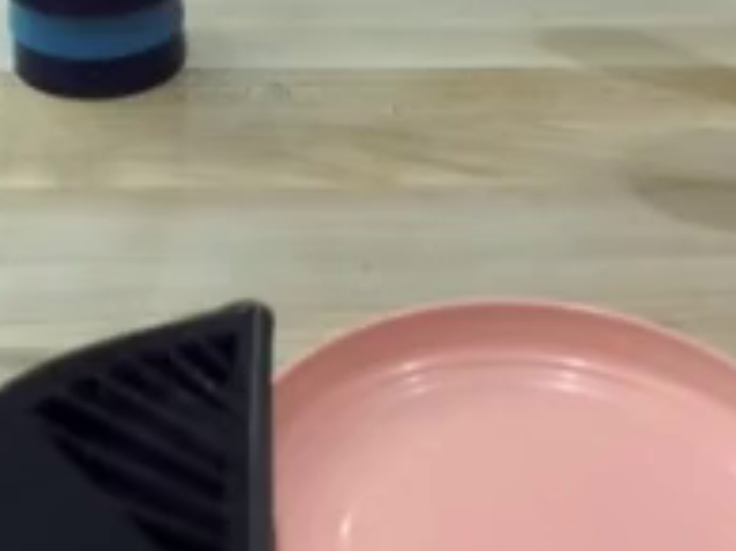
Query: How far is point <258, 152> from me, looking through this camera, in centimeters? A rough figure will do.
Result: Approx. 51 centimeters
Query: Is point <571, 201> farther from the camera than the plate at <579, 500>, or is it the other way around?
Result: Point <571, 201>
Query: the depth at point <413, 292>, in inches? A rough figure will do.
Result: Approx. 18 inches
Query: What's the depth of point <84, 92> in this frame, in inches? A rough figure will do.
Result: Approx. 21 inches
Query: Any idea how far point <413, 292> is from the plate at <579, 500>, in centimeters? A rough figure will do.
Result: Approx. 10 centimeters
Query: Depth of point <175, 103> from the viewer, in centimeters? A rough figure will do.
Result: Approx. 53 centimeters
